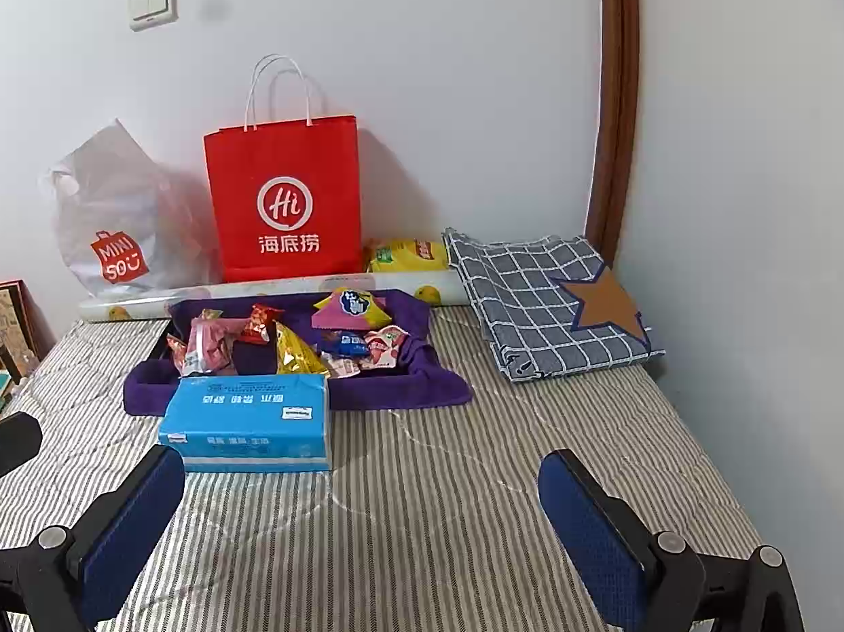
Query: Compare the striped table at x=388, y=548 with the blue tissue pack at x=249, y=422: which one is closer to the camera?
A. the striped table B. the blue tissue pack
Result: A
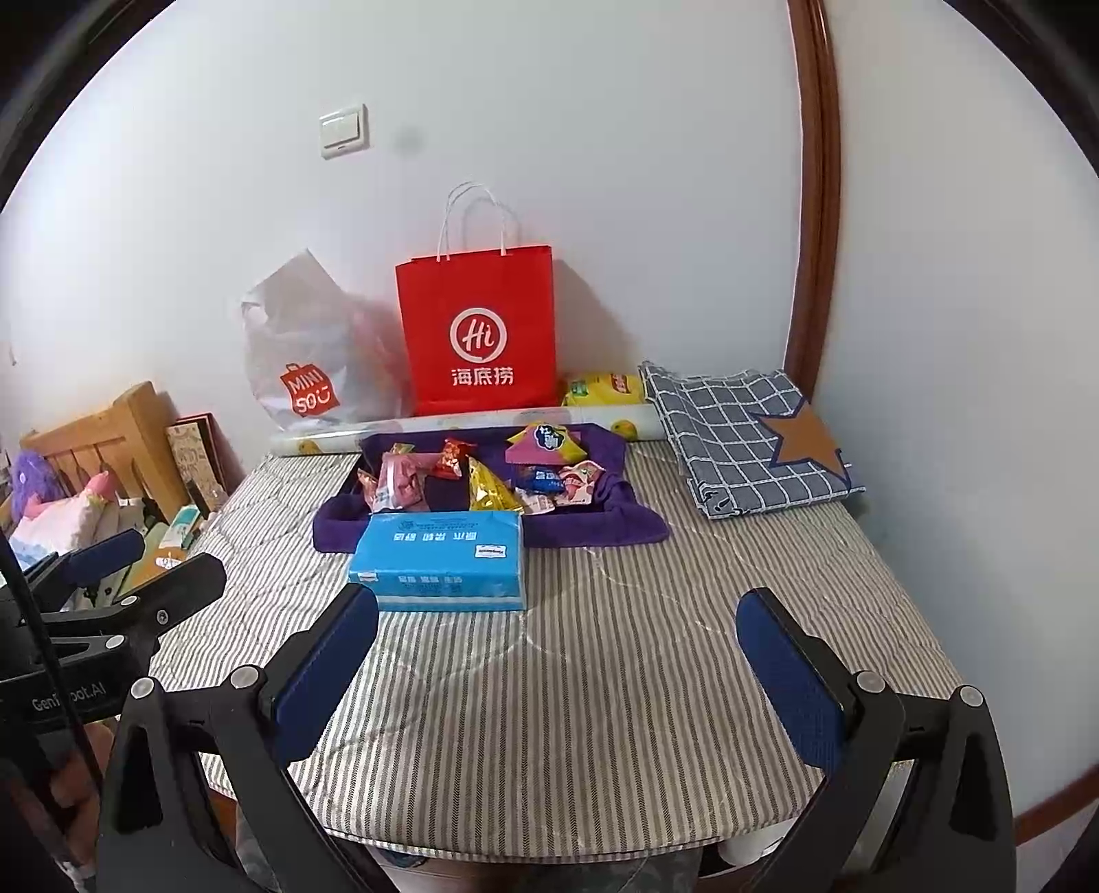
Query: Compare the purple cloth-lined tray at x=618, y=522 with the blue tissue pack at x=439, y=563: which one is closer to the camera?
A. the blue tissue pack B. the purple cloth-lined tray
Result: A
